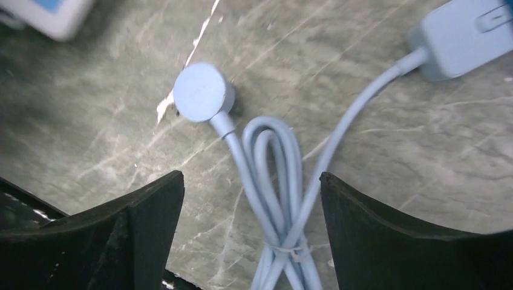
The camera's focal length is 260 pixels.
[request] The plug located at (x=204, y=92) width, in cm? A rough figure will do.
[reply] approx. 4 cm
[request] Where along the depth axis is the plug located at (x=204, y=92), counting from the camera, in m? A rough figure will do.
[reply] approx. 0.16 m
